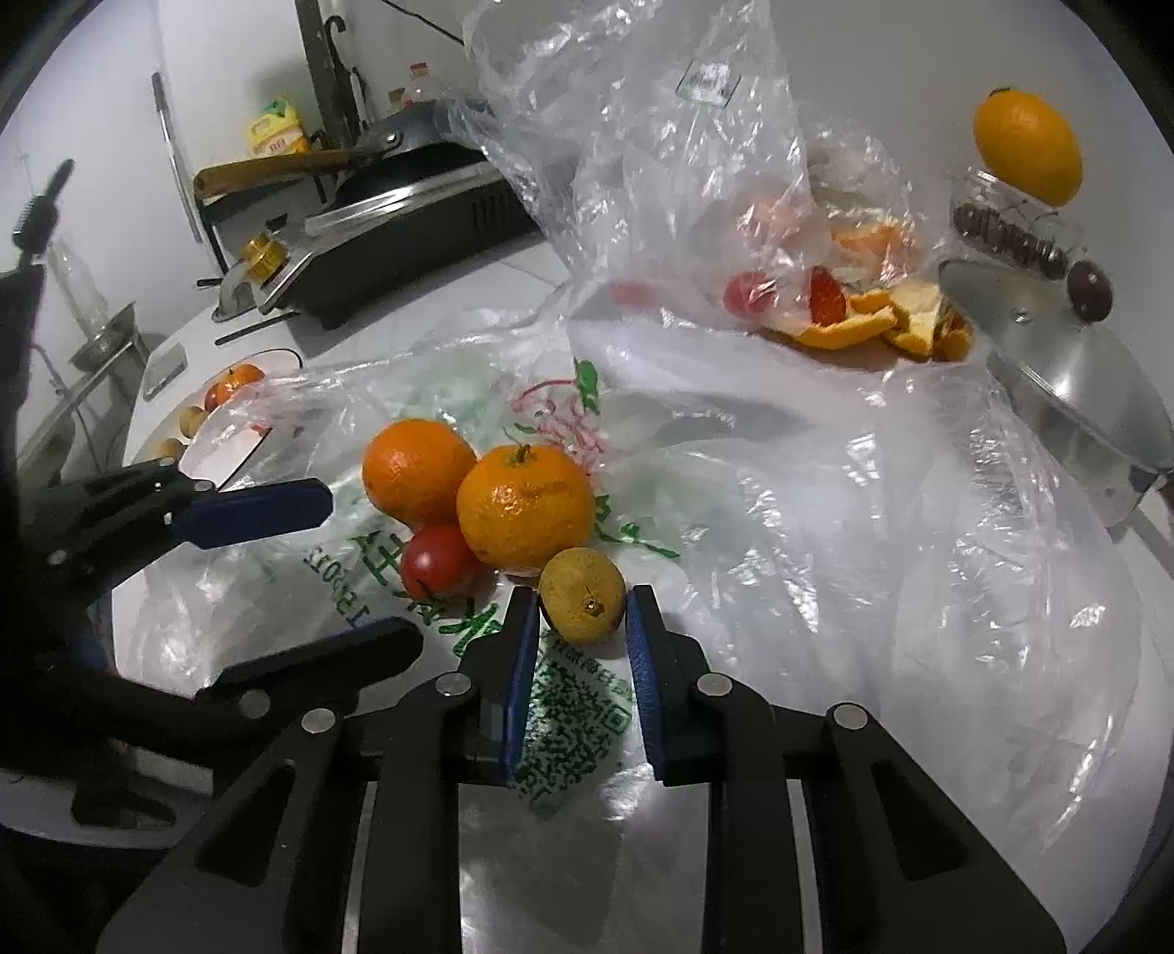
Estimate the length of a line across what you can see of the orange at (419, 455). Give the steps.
Physical size ≈ 3.8 cm
Edge pixels: (398, 520), (432, 421)
Size in pixels = √((432 − 398)² + (520 − 421)²) = 105 px
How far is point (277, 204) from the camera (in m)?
0.886
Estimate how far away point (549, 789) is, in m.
0.106
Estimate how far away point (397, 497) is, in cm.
14.9
